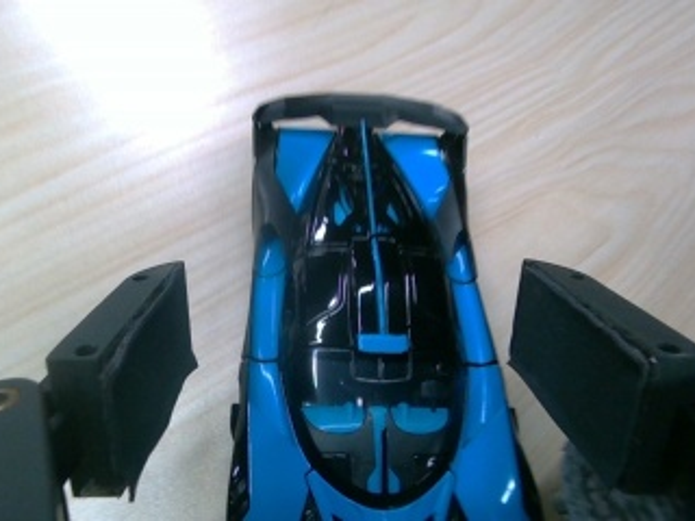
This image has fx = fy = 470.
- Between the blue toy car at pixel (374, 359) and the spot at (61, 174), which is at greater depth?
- The spot at (61, 174)
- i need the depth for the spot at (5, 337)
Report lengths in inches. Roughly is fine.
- 5in
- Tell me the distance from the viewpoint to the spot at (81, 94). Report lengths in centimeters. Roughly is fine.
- 19cm
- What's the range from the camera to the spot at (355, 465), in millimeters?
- 104mm
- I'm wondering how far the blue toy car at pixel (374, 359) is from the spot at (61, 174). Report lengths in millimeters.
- 133mm
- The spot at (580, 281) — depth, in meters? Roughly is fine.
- 0.09m
